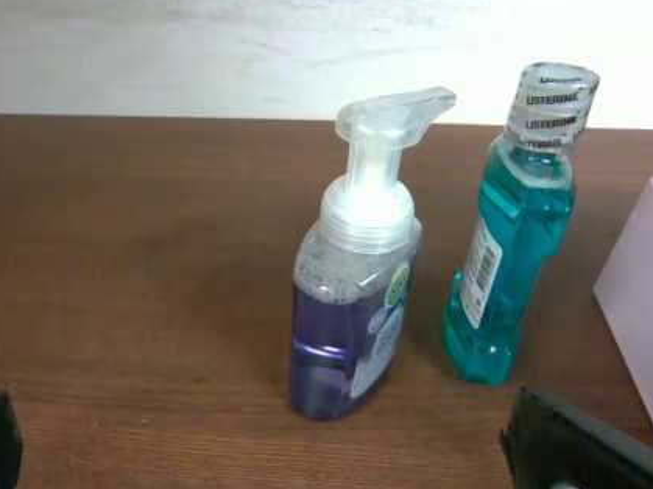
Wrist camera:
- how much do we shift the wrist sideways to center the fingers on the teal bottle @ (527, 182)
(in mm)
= 119 right
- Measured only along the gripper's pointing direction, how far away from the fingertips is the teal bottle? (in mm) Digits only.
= 149
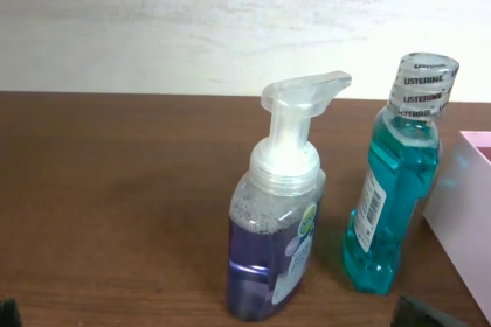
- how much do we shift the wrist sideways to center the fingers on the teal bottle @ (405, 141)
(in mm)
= 120 right
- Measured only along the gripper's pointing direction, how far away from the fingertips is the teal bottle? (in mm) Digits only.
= 150
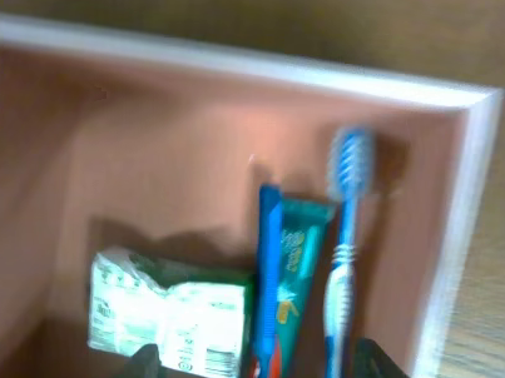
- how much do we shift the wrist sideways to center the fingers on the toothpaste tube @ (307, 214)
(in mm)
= 34 right
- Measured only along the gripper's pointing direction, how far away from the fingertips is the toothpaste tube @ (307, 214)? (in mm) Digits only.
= 123
